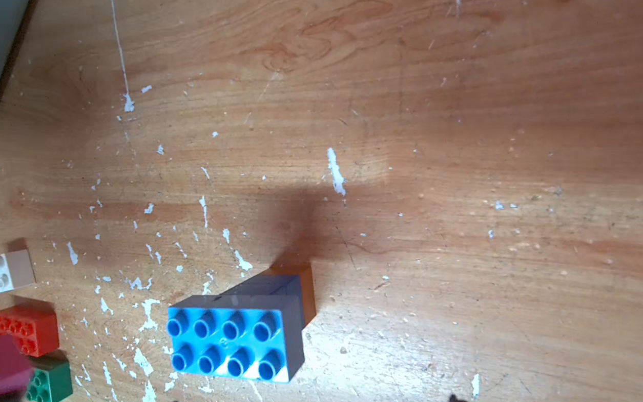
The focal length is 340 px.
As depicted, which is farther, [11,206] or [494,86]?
[11,206]

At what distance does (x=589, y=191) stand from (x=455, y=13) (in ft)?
0.351

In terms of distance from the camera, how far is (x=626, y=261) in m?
0.167

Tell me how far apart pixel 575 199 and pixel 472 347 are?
0.090 meters

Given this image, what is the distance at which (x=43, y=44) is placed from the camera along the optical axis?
0.295 m

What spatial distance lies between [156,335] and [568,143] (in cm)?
30.5

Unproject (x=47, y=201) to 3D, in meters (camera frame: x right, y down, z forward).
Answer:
(-0.250, 0.001, 0.308)

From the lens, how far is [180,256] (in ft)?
0.851

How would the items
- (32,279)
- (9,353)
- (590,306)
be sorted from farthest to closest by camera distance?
(32,279)
(9,353)
(590,306)

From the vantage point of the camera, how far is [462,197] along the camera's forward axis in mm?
190

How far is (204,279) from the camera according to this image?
0.253 metres

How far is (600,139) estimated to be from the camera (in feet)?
0.554

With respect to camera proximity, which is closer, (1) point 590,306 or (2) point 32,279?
(1) point 590,306

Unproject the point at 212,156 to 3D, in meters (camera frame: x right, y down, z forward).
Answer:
(-0.077, -0.028, 0.244)

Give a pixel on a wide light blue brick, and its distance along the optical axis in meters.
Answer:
(231,342), 0.155 meters

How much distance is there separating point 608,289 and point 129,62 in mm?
331

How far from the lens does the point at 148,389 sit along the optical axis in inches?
11.05

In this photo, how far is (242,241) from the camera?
0.240 metres

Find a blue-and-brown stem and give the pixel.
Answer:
[306, 286]
